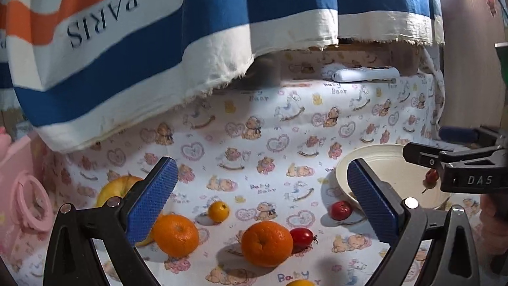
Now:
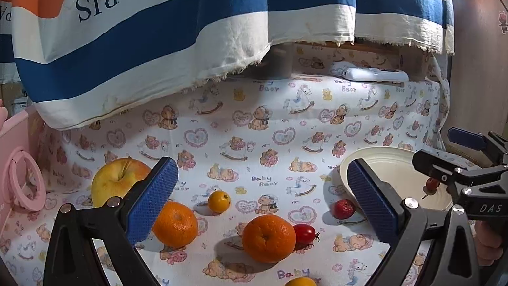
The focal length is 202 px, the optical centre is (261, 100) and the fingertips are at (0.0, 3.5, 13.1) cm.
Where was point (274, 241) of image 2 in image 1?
[270, 246]
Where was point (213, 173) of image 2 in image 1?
[212, 184]
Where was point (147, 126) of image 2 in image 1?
[145, 144]
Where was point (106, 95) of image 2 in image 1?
[103, 116]
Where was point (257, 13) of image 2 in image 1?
[237, 28]
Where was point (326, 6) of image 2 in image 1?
[306, 12]
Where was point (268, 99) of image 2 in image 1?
[258, 108]
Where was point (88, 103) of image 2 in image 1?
[86, 125]
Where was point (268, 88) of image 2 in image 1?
[258, 98]
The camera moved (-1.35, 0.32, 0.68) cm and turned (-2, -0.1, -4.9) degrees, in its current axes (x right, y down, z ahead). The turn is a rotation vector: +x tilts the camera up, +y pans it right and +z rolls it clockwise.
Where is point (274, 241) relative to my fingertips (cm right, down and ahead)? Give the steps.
In image 1: (270, 246)
Lens distortion: too large to triangulate
Depth ≈ 14.4 cm
Right of the camera ≈ 1.2 cm
Down from the camera ≈ 12.3 cm
Offset = (right, down, depth) - fingertips = (1.2, 12.3, 14.4) - (0.0, 3.5, 13.1) = (1.2, 8.8, 1.3) cm
Is that point where the fingertips would close? no
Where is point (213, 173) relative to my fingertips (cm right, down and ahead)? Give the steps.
In image 1: (212, 184)
Lens distortion: small
Without the rotation = (212, 184) rotated by (2, 0.1, 4.9) degrees = (206, 171)
Parallax in x = 206 - 213 = -7 px, too small to triangulate
Depth ≈ 29.4 cm
Right of the camera ≈ -7.4 cm
Down from the camera ≈ 11.4 cm
Offset = (right, down, depth) - fingertips = (-7.4, 11.4, 29.4) - (0.0, 3.5, 13.1) = (-7.4, 7.9, 16.3) cm
Is that point where the fingertips would close? no
